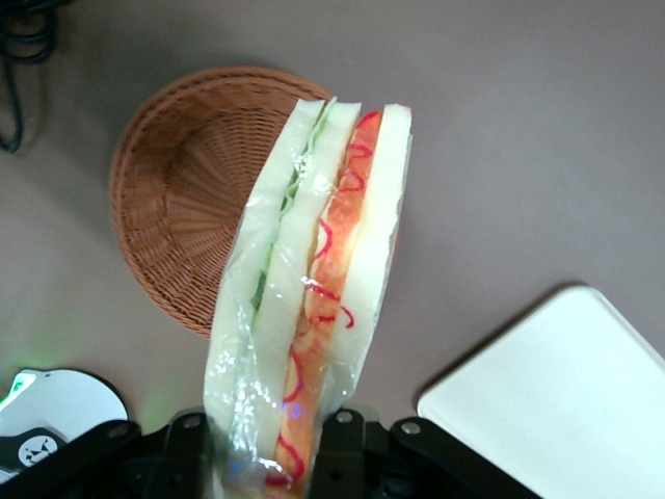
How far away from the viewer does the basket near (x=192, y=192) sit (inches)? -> 17.2 inches
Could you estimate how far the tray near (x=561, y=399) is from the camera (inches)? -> 20.0 inches
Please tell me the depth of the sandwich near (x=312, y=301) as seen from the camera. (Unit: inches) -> 4.9 inches
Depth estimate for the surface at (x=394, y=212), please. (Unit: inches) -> 5.5 inches
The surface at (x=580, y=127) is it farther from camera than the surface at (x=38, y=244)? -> No
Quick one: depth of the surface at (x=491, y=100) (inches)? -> 15.4 inches
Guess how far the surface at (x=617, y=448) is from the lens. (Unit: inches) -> 20.8 inches
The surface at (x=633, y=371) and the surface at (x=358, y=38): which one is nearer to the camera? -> The surface at (x=358, y=38)
